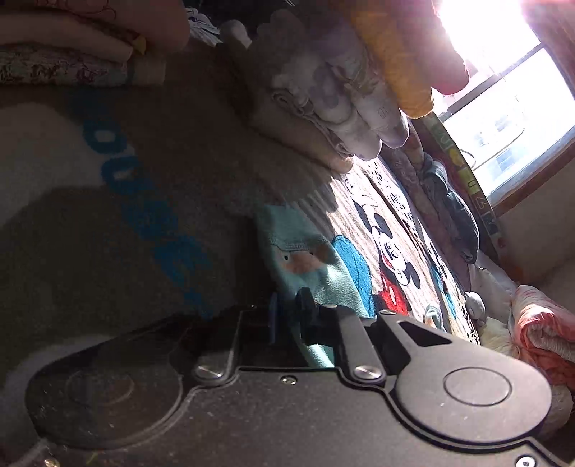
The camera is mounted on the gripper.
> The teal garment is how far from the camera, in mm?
180
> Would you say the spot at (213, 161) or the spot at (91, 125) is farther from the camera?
spot at (213, 161)
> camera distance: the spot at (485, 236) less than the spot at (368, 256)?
No
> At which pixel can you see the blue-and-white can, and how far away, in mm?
No blue-and-white can visible
